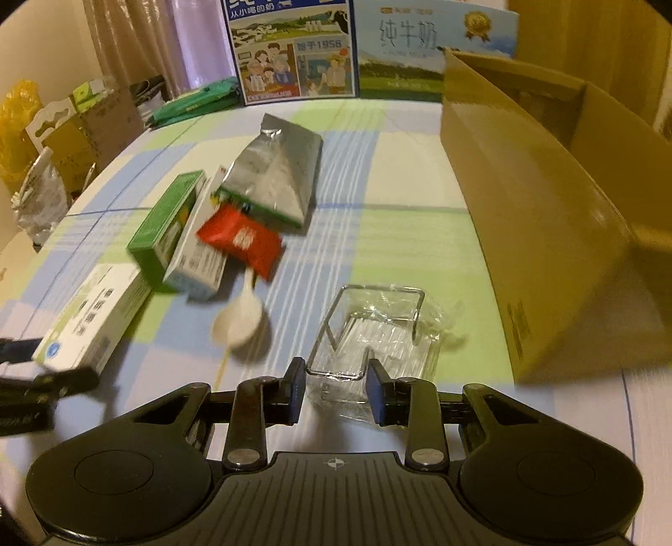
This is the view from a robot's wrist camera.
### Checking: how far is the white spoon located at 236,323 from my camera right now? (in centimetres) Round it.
21 cm, roughly.

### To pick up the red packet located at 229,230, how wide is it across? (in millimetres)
I'd say 33 mm.

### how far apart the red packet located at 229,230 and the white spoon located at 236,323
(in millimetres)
roughly 74 mm

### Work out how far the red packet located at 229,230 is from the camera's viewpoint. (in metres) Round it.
It's roughly 0.23 m from the lens.

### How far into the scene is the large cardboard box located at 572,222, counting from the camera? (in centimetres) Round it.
I'd estimate 11 cm.

